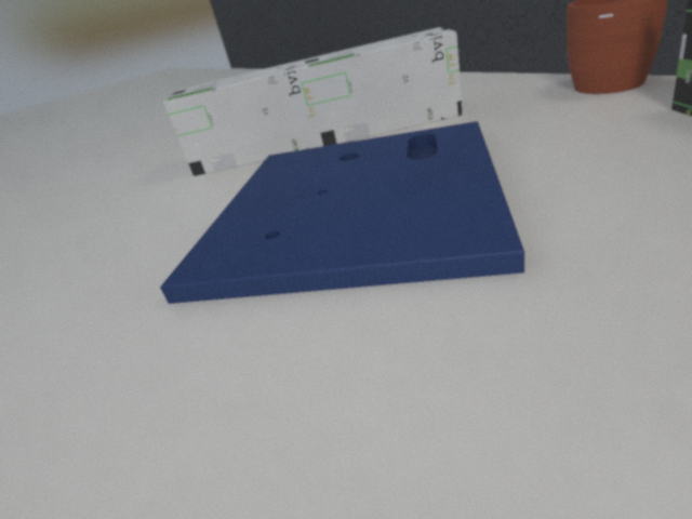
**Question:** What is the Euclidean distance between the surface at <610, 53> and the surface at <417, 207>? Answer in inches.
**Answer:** 9.0 inches.

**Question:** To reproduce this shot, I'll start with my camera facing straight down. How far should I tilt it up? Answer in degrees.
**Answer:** 60 deg.

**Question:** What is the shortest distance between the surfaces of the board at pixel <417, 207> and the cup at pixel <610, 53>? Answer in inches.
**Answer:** 4.1 inches.

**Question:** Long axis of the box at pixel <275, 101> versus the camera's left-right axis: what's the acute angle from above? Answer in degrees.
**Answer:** 4 deg.

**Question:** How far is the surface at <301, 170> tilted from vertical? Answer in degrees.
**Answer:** 90 deg.

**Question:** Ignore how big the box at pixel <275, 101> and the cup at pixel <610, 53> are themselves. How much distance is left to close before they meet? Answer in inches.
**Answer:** 3.4 inches.

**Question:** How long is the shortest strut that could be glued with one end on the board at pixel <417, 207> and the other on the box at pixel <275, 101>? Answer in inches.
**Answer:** 0.9 inches.

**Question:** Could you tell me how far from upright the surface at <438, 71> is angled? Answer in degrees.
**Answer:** 0 deg.

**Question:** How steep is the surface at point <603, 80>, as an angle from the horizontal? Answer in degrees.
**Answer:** 76 deg.

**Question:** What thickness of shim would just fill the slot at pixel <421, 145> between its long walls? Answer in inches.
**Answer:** 0.8 inches.

